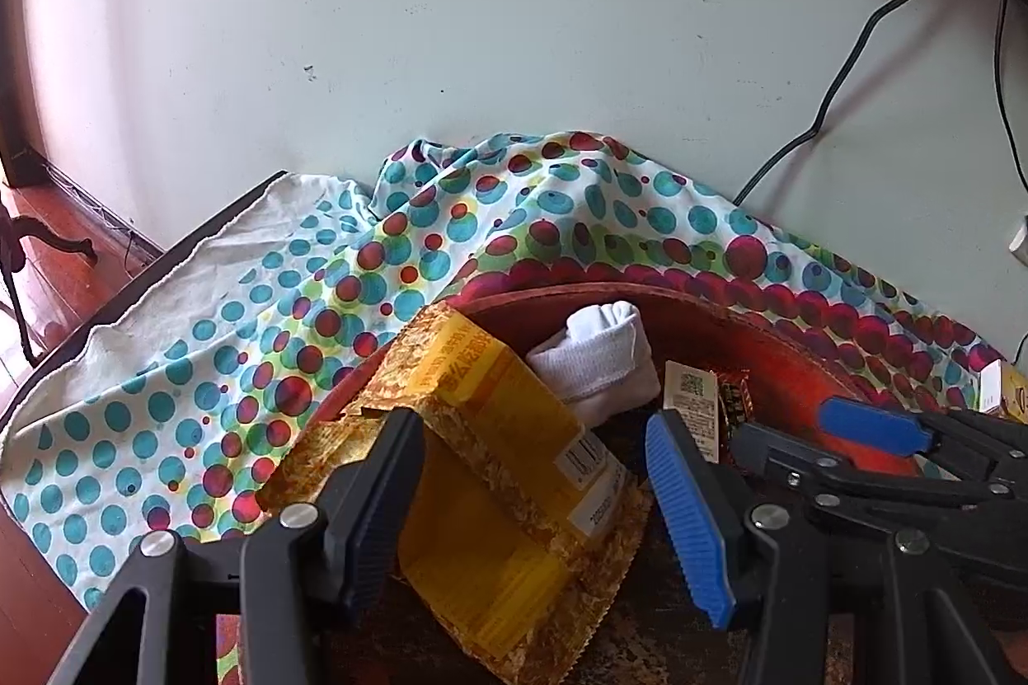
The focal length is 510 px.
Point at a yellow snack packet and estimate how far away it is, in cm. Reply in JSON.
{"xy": [522, 536], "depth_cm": 17.2}
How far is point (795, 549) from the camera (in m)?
0.064
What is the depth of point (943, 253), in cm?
35.5
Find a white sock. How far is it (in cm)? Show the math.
Location: (594, 365)
Opposite edges: (572, 314), (618, 412)
Span in the image = sqrt((618 - 572)**2 + (412 - 314)**2) = 108 px
Real span ~ 5.0 cm
Depth = focal length * real span / span in the image = 510 * 5.0 / 108 = 23.6 cm
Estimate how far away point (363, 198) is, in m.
0.530
